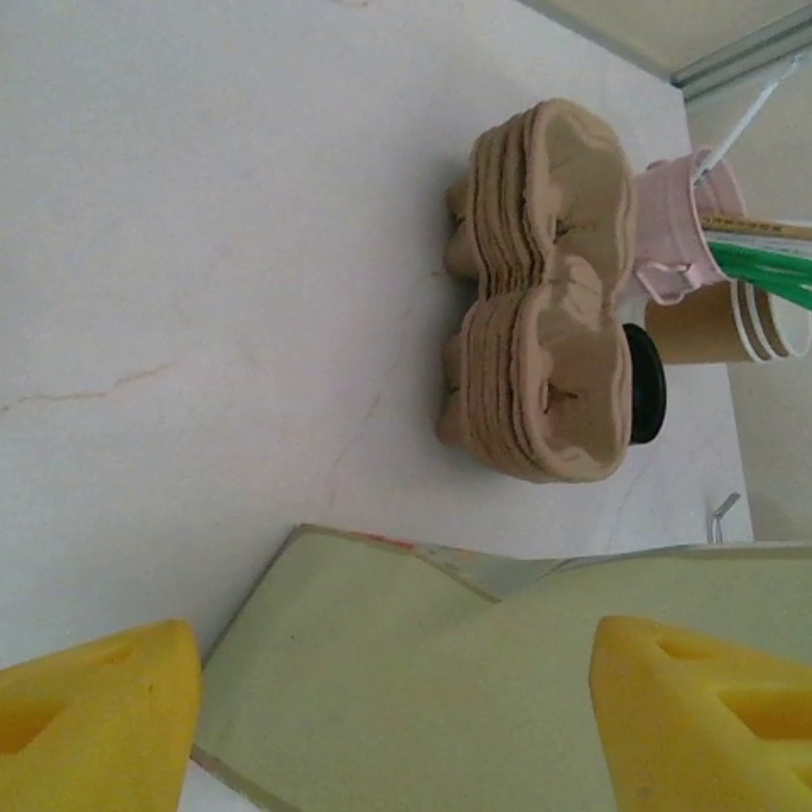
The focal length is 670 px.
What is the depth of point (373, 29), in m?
0.409
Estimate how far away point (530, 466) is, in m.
0.349
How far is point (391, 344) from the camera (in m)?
0.388
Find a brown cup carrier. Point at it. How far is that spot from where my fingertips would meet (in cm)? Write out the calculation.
Where the fingertips would meet: pixel (394, 652), depth ≈ 9.4 cm
Brown cup carrier: pixel (538, 359), depth ≈ 34.6 cm
Ahead = object depth - fingertip depth = 34.6 - 9.4 = 25.2 cm
Right of the fingertips ≈ 7.9 cm
Down from the fingertips ≈ -5.8 cm
Distance = sqrt(ahead^2 + right^2 + down^2) = sqrt(25.2^2 + 7.9^2 + (-5.8)^2) = 27.0 cm
